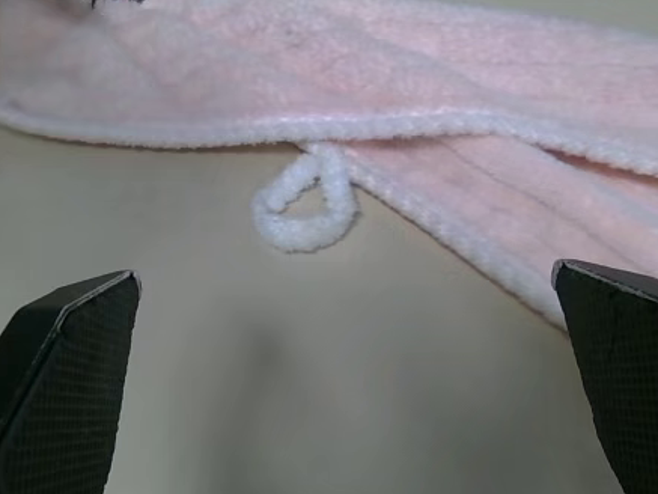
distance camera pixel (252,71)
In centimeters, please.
21.3 centimeters or so.

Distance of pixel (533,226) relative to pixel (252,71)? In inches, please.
4.3 inches

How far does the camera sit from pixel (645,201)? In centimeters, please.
It's about 19.2 centimeters away.

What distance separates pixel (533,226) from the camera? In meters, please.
0.182 meters or so.

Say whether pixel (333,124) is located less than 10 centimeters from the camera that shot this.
No

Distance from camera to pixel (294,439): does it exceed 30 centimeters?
No

